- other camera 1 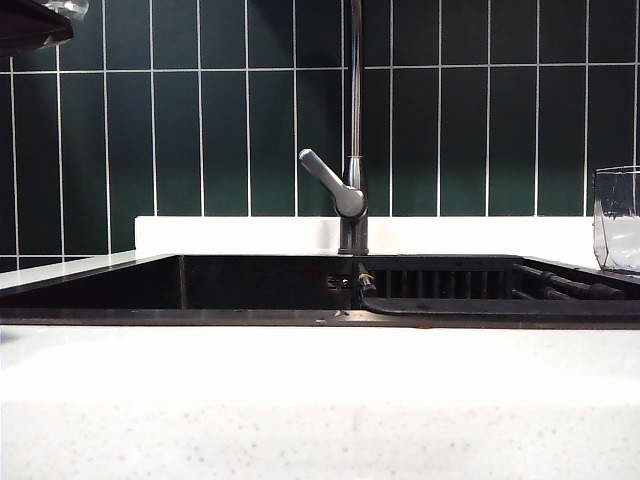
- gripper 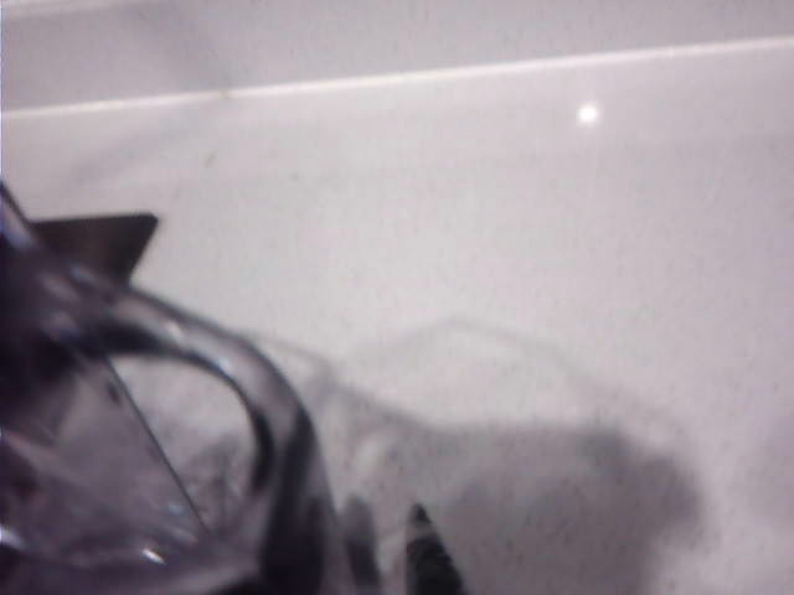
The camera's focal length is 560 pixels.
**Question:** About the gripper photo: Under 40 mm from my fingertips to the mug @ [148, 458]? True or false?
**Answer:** False.

